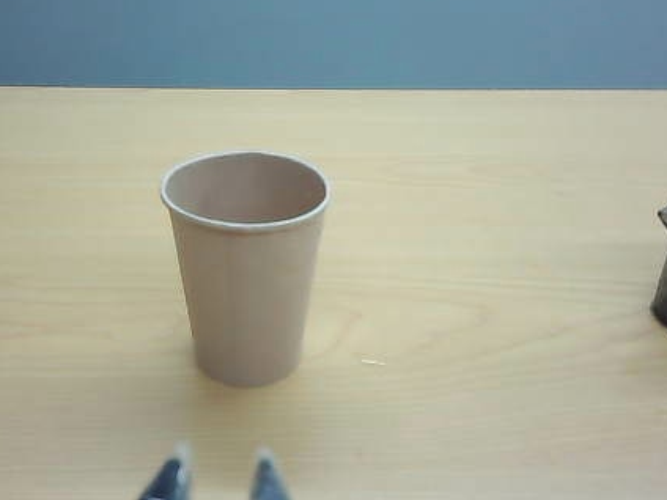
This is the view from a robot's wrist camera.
Question: Depth of the paper cup at (246, 274) from the viewer?
[1] 111.4 cm [2] 15.3 cm [3] 57.5 cm [4] 29.7 cm
Answer: 4

Question: What's the length of the vector from the spot at (340, 397) to the paper cup at (246, 274)?
[1] 8.1 cm [2] 16.2 cm [3] 32.6 cm [4] 4.0 cm
Answer: 1

Question: From the spot at (615, 430), how far is the spot at (600, 137)?
[1] 23.1 cm [2] 35.9 cm
Answer: 2

Question: Which is nearer to us in this shot, the spot at (340, 397) or the spot at (25, 230)?
[1] the spot at (340, 397) [2] the spot at (25, 230)
Answer: 1

Question: Is the spot at (600, 137) in excess of 100 cm from the lens?
[1] No [2] Yes
Answer: 1

Question: The spot at (494, 461) or the spot at (438, 131): which one is farther away from the camera?
[1] the spot at (438, 131) [2] the spot at (494, 461)
Answer: 1

Question: Judging by depth only, is the spot at (615, 430) nearer to the viewer than the spot at (587, 11)?
[1] Yes [2] No
Answer: 1

